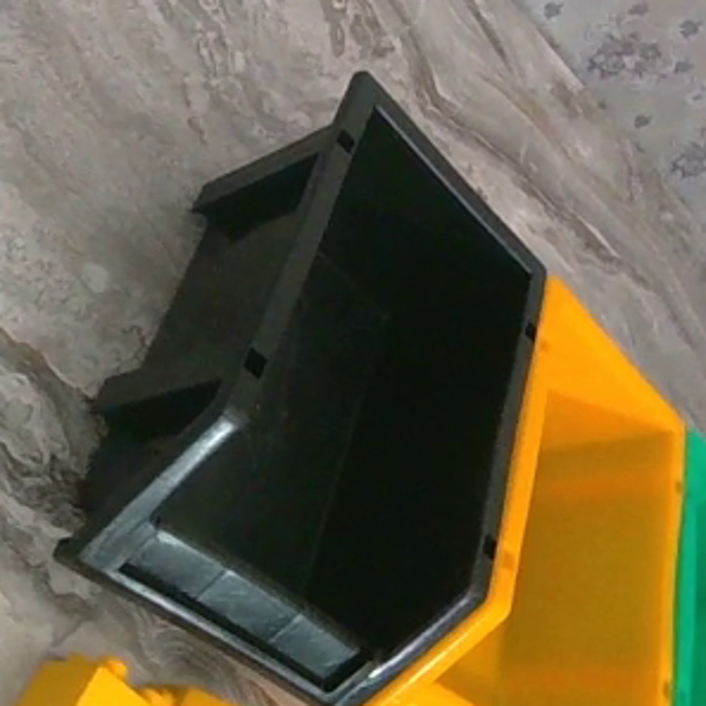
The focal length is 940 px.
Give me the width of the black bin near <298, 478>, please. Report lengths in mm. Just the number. 130
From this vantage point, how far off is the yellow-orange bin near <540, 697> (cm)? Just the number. 39.3
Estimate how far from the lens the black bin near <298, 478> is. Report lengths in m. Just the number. 0.360
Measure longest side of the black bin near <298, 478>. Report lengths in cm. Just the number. 18.2
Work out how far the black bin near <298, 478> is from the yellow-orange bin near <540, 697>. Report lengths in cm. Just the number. 14.7
